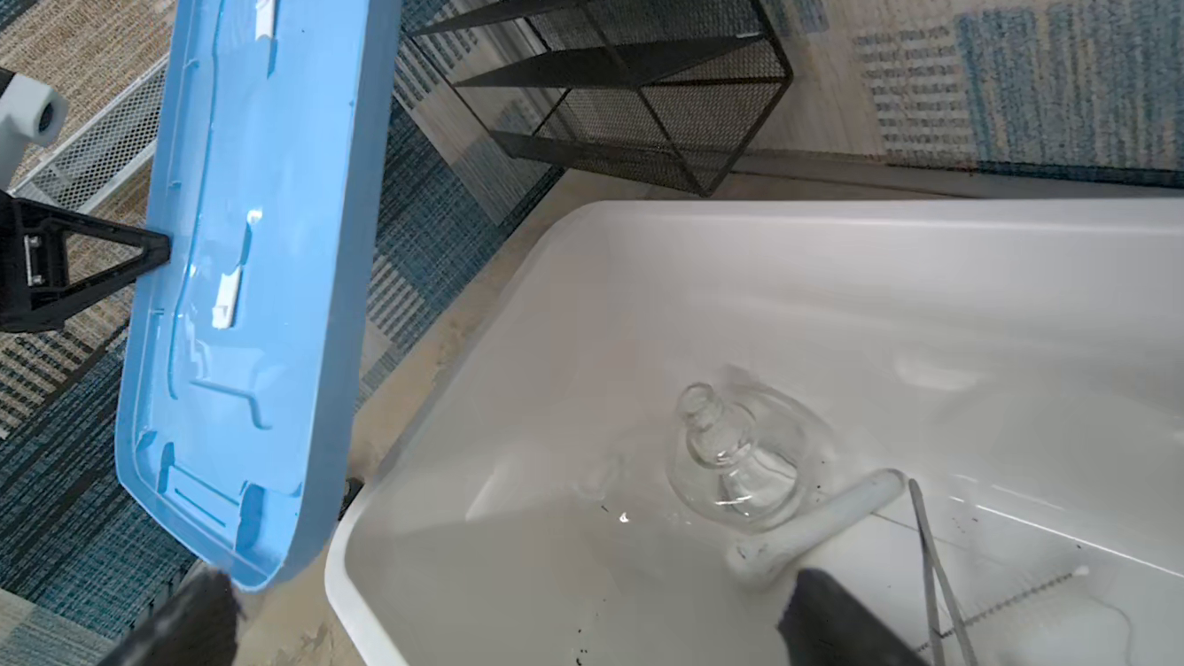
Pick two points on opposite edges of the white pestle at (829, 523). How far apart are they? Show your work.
Physical size ~ 9.9 cm
Edges: (732, 573), (904, 486)
Size in pixels = sqrt((904 - 732)**2 + (573 - 486)**2) = 193 px
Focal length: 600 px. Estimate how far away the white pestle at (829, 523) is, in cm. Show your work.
Distance from the camera = focal length * physical size / size in pixels = 600 * 9.9 / 193 = 30.8 cm
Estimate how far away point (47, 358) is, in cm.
63.4
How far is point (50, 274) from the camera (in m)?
0.344
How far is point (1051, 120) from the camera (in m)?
0.380
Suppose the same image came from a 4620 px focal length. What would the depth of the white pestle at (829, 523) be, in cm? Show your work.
Distance from the camera = focal length * physical size / size in pixels = 4620 * 9.9 / 193 = 237.0 cm
